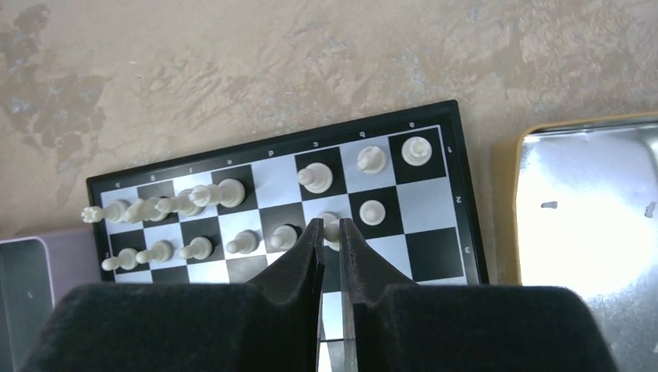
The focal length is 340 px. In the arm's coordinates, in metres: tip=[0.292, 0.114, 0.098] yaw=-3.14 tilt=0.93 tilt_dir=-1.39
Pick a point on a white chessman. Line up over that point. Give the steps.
White chessman: pixel (95, 213)
Going straight down, the gripper lands at: (361, 214)
Offset right in the picture ≈ -0.178 m
Offset up in the picture ≈ 0.001 m
Picture right, in the arm's axes = (cos(yaw), sin(yaw)) = (cos(-3.14), sin(-3.14)) = (-1.000, -0.002)
Picture up, in the arm's axes = (-sin(yaw), cos(yaw)) = (0.002, -1.000)
Move = offset right × picture right + offset up × picture up = -0.178 × (-1.000, -0.002) + 0.001 × (0.002, -1.000) = (0.178, -0.001) m
New position = tip + move = (0.292, 0.114) + (0.178, -0.001) = (0.470, 0.113) m
Distance to move = √(0.178² + (-0.001)²) = 0.178 m
Already lined up (within 0.02 m)? 0.178 ≥ 0.02, so no
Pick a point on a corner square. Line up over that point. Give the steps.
Corner square: pixel (432, 246)
Going straight down, the gripper lands at: (361, 214)
Offset right in the picture ≈ 0.047 m
Offset up in the picture ≈ -0.018 m
Picture right, in the arm's axes = (cos(yaw), sin(yaw)) = (cos(-3.14), sin(-3.14)) = (-1.000, -0.002)
Picture up, in the arm's axes = (-sin(yaw), cos(yaw)) = (0.002, -1.000)
Move = offset right × picture right + offset up × picture up = 0.047 × (-1.000, -0.002) + (-0.018) × (0.002, -1.000) = (-0.047, 0.018) m
New position = tip + move = (0.292, 0.114) + (-0.047, 0.018) = (0.245, 0.132) m
Distance to move = √((-0.047)² + 0.018²) = 0.050 m
Already lined up (within 0.02 m)? 0.050 ≥ 0.02, so no
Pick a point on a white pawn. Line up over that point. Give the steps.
White pawn: pixel (158, 253)
Going straight down, the gripper lands at: (361, 214)
Offset right in the picture ≈ -0.145 m
Offset up in the picture ≈ -0.029 m
Picture right, in the arm's axes = (cos(yaw), sin(yaw)) = (cos(-3.14), sin(-3.14)) = (-1.000, -0.002)
Picture up, in the arm's axes = (-sin(yaw), cos(yaw)) = (0.002, -1.000)
Move = offset right × picture right + offset up × picture up = -0.145 × (-1.000, -0.002) + (-0.029) × (0.002, -1.000) = (0.145, 0.029) m
New position = tip + move = (0.292, 0.114) + (0.145, 0.029) = (0.437, 0.143) m
Distance to move = √(0.145² + 0.029²) = 0.148 m
Already lined up (within 0.02 m)? 0.148 ≥ 0.02, so no
